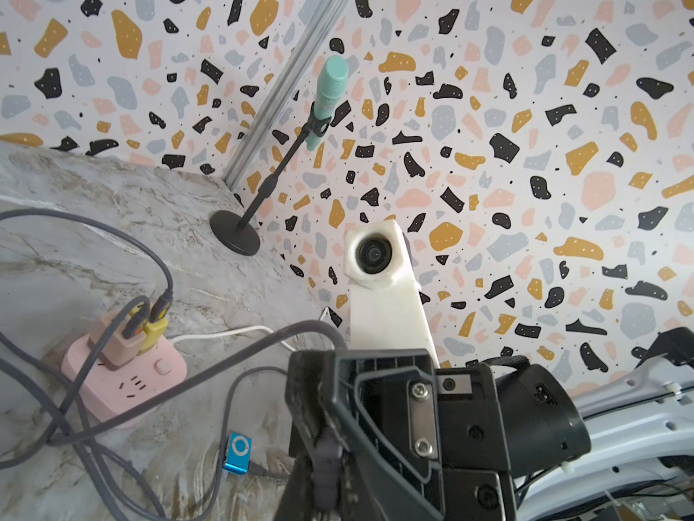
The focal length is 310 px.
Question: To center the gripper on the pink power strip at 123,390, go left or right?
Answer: left

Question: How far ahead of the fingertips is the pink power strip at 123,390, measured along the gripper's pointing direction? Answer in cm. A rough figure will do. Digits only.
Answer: 18

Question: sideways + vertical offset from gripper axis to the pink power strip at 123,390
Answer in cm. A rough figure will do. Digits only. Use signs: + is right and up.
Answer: (-20, -14)

